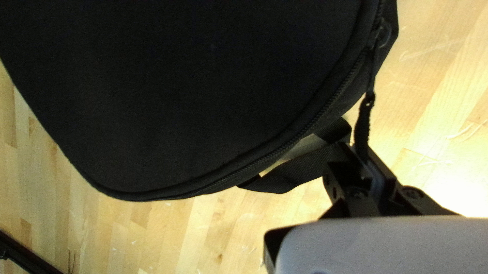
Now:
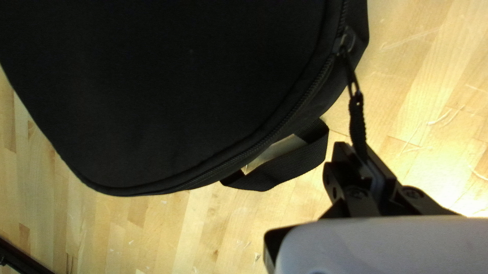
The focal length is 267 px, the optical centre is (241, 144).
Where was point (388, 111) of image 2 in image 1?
[405, 123]
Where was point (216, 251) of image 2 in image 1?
[220, 255]
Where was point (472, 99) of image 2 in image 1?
out of view
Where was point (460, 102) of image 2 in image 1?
[482, 117]
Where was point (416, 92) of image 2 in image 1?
[436, 105]
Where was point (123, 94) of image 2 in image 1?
[130, 101]
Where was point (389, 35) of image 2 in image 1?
[411, 44]
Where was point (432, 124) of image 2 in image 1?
[452, 138]
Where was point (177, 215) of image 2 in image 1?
[181, 218]
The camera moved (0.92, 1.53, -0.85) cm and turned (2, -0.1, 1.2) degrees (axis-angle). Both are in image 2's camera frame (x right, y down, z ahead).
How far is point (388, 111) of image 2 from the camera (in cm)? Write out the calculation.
Same point in image 1: (405, 123)
Lens distortion: small
With the camera's turn undone = (405, 123) rotated by (-2, 0.1, -1.2) degrees = (405, 129)
Parallax in y = 129 − 111 = 18 px
Pixels from centre = 129 − 144 = -15 px
Depth = (focal length × move down − pixels from centre × move ahead) ÷ parallax = (267 × 1.53 − (-15) × (-0.85)) ÷ 18 = (408.51 − 12.75) ÷ 18 = 395.76 ÷ 18 = 22.0 cm
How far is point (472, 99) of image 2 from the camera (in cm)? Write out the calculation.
Same point in image 1: out of view, so can't triangulate
Depth by eye ≈ 20.3 cm
